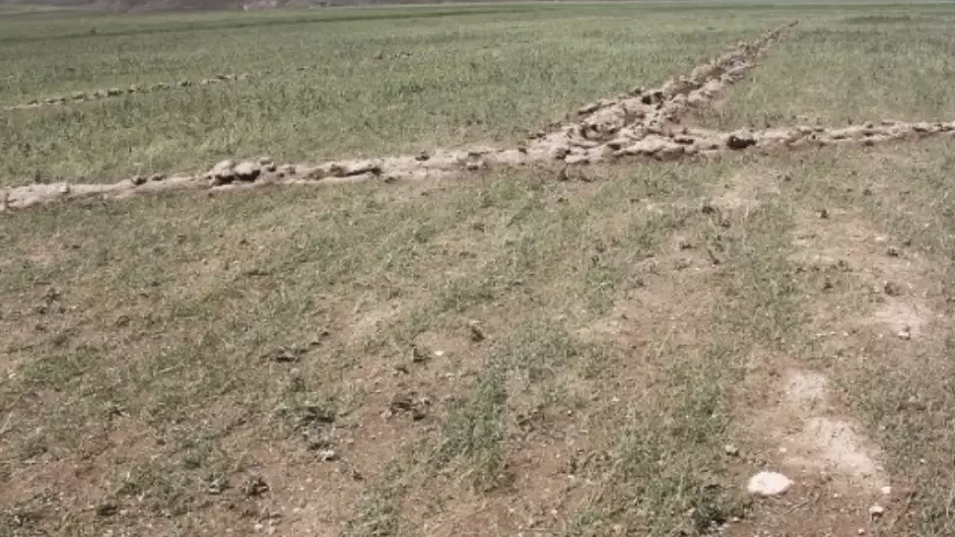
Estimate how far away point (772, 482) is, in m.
6.316
